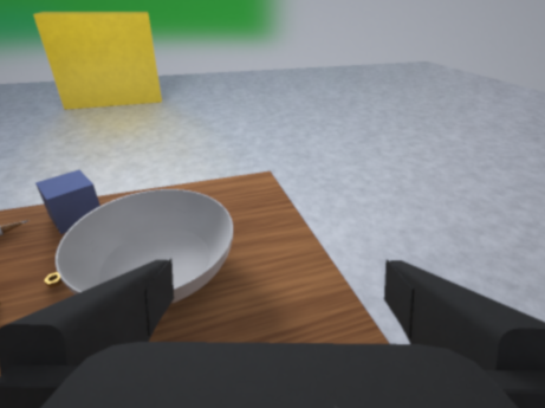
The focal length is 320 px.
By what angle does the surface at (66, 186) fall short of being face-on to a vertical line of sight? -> Roughly 1°
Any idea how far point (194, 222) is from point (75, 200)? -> Roughly 11 cm
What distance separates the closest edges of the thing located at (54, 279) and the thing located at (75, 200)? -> Roughly 6 cm
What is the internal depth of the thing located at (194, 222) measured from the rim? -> Roughly 3 cm
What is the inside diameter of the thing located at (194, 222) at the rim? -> Roughly 12 cm
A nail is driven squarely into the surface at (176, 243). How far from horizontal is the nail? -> Roughly 90°
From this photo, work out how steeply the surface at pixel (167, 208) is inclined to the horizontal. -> Roughly 56°
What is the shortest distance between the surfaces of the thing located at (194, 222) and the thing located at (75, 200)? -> Roughly 4 cm
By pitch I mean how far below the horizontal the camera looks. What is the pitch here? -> Roughly 34°
